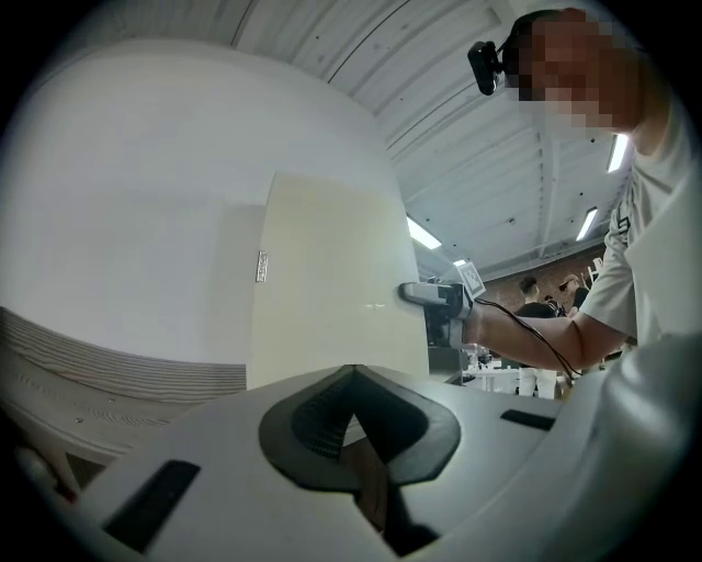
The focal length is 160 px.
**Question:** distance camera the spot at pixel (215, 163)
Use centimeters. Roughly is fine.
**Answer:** 23 centimeters

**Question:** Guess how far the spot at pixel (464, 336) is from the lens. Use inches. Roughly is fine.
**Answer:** 10 inches

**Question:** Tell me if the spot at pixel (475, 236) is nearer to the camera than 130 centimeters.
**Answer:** nope

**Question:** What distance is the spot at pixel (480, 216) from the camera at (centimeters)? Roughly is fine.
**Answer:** 211 centimeters

